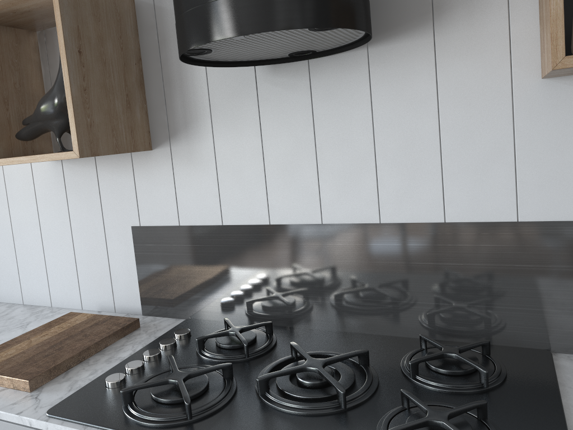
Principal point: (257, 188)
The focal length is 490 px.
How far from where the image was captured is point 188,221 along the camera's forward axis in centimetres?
150

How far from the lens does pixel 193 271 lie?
151cm

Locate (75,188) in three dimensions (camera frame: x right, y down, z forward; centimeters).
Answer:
(-62, 0, 168)

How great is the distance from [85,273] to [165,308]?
13.5 inches

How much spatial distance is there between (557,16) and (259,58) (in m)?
0.65

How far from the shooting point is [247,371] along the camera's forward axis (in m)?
1.15

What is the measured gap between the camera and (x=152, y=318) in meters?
1.59

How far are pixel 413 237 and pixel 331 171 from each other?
26 cm

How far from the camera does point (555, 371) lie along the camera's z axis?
1026mm

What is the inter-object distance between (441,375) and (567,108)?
0.61 m

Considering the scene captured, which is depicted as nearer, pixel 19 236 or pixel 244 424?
pixel 244 424

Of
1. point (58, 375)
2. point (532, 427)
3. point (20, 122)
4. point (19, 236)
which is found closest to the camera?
point (532, 427)

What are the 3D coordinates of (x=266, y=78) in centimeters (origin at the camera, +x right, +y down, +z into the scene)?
(2, -29, 132)

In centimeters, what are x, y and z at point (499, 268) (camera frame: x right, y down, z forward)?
(55, 18, 113)

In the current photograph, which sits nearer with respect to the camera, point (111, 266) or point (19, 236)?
point (111, 266)

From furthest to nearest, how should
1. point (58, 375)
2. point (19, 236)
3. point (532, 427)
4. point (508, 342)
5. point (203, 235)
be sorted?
point (19, 236) → point (203, 235) → point (58, 375) → point (508, 342) → point (532, 427)

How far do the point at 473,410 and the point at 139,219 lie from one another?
1073mm

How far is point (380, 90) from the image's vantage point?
1195mm

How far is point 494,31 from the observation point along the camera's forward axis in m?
1.07

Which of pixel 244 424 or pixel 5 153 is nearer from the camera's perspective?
pixel 244 424

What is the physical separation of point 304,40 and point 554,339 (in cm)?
86

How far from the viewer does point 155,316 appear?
1.60 meters

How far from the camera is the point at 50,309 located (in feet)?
5.86
